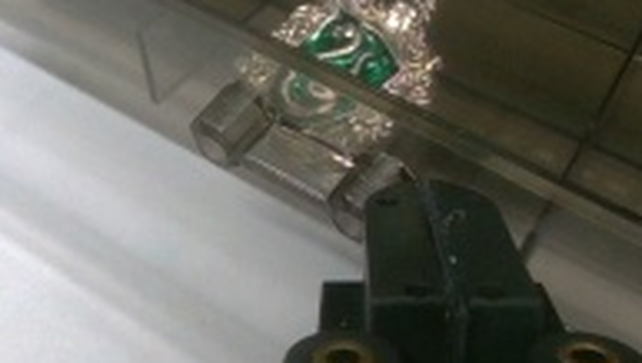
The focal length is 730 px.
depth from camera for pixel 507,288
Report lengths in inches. Around 3.0 in
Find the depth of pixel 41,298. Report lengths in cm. Around 15.5 cm
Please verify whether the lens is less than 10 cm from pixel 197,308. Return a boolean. False
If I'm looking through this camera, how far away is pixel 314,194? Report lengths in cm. Around 11.1 cm
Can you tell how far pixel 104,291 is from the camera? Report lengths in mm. Around 156 mm
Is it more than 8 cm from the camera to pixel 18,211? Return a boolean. True
